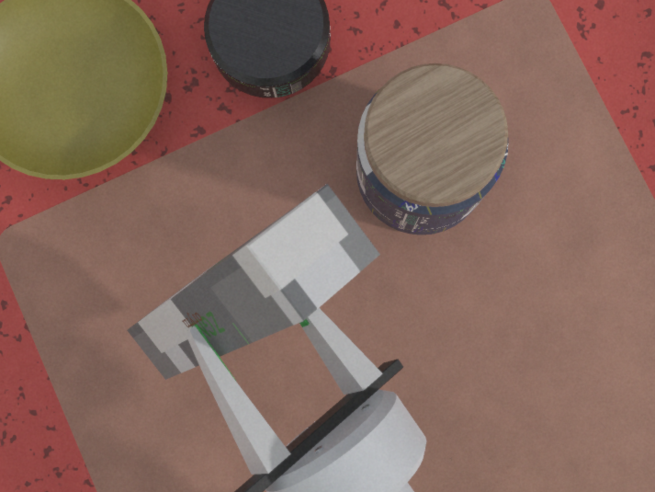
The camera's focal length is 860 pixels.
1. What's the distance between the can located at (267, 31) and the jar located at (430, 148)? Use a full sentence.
In the real scene, the can located at (267, 31) and the jar located at (430, 148) are separated by 16 cm, point to point.
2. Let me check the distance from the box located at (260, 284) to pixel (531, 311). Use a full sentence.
The distance of the box located at (260, 284) from pixel (531, 311) is about 28 cm.
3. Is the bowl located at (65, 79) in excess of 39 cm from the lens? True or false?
True.
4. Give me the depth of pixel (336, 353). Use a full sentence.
In this image, the depth of pixel (336, 353) is roughly 45 cm.
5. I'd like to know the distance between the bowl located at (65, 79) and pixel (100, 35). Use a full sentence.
The vector from the bowl located at (65, 79) to pixel (100, 35) has a length of 4 cm.
